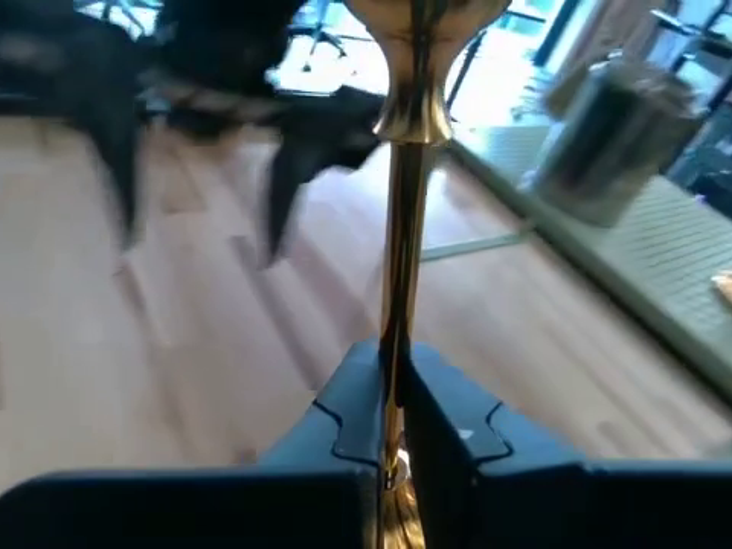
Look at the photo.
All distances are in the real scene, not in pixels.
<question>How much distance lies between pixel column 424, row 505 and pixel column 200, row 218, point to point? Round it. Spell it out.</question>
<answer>Forty-three centimetres.</answer>
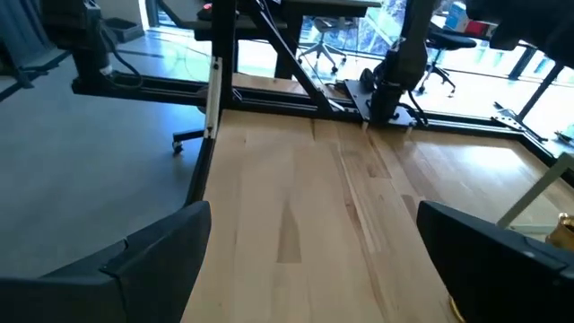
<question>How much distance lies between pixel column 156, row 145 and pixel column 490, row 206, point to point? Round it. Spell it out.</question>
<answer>One hundred seventy-two centimetres.</answer>
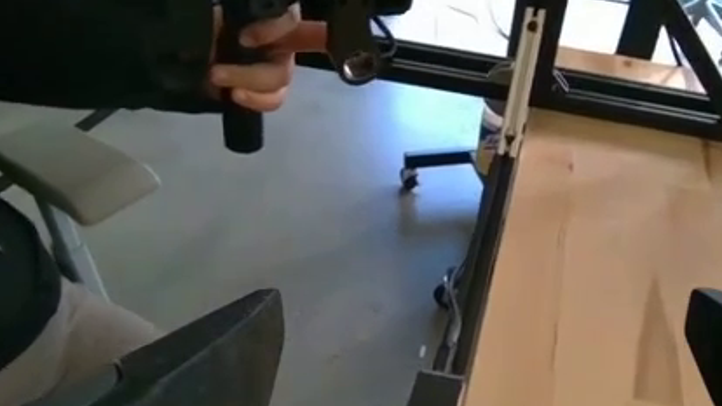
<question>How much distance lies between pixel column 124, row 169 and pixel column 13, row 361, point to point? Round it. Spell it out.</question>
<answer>Twenty-five centimetres.</answer>
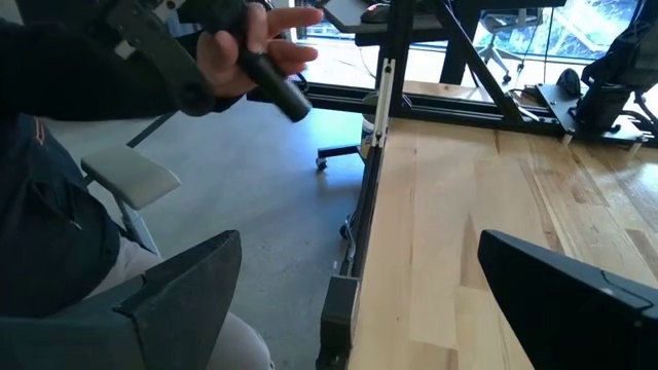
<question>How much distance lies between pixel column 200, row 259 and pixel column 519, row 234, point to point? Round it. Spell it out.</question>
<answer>Forty-two centimetres.</answer>
